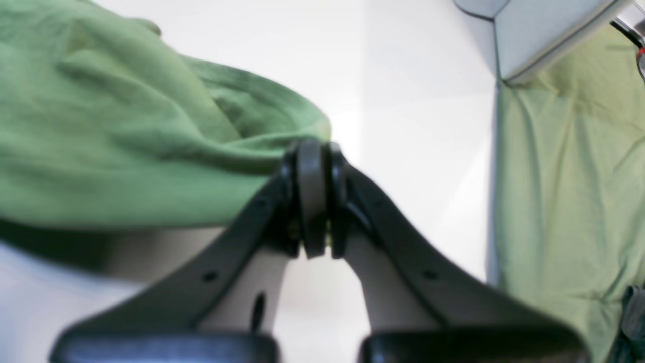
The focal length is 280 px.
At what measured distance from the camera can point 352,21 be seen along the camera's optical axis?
0.306m

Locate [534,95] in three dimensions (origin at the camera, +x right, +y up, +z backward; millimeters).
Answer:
(255, 105, -331)

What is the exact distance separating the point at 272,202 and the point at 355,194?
0.087ft

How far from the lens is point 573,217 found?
0.995 ft

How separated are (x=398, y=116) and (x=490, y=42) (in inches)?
7.52

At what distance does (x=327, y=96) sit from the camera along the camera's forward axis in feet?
0.889

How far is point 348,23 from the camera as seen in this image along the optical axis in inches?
11.98

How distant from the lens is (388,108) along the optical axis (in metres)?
0.286

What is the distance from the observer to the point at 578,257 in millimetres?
291

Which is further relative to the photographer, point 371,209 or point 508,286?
point 508,286

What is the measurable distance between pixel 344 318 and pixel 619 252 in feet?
1.102

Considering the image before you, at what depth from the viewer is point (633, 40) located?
1.506 feet

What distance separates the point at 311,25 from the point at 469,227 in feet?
0.857

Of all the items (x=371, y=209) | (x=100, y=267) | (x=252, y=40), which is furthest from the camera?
(x=252, y=40)

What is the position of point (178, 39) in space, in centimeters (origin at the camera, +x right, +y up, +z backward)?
(-13.1, 12.9, -24.9)

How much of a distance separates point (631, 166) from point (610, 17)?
22.9 centimetres

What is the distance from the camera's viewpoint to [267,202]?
8.7 centimetres

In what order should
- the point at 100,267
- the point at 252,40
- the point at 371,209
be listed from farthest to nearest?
the point at 252,40, the point at 100,267, the point at 371,209

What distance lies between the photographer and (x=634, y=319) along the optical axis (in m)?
0.289

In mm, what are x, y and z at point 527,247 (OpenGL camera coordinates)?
(204, -65, -275)

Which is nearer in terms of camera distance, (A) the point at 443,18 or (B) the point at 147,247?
(B) the point at 147,247

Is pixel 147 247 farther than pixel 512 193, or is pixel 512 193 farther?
pixel 512 193

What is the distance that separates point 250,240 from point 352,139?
208 millimetres
